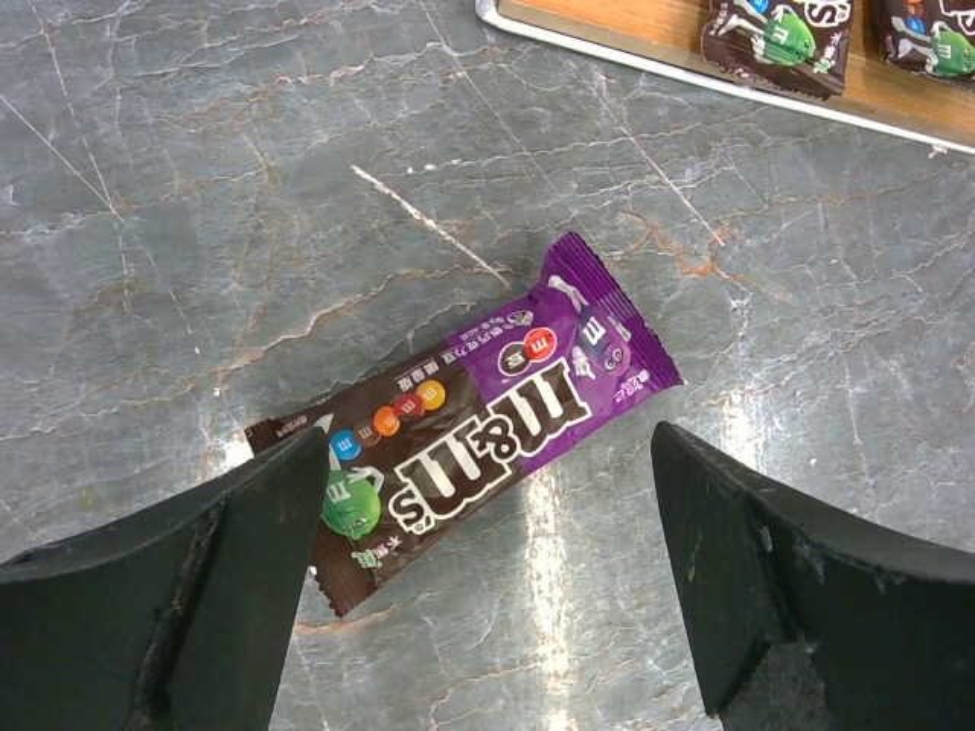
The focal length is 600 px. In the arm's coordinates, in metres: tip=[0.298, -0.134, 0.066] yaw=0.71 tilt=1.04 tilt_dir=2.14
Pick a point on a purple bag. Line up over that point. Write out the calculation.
Purple bag: pixel (437, 433)
Spot straight below the gripper: (464, 445)
Gap right in the image ≈ -0.009 m
Gap up in the image ≈ 0.004 m
Image right, in the arm's axes = (cos(yaw), sin(yaw)) = (cos(0.71), sin(0.71)) = (0.758, 0.652)
Image up, in the arm's axes = (-sin(yaw), cos(yaw)) = (-0.652, 0.758)
Move = gap right * image right + gap up * image up = -0.009 * (0.758, 0.652) + 0.004 * (-0.652, 0.758) = (-0.009, -0.003) m
Target = tip + move = (0.298, -0.134) + (-0.009, -0.003) = (0.289, -0.137) m
Distance to move = sqrt((-0.009)^2 + (-0.003)^2) = 0.009 m
Lined up already (within 0.02 m)? 0.009 < 0.02, so yes
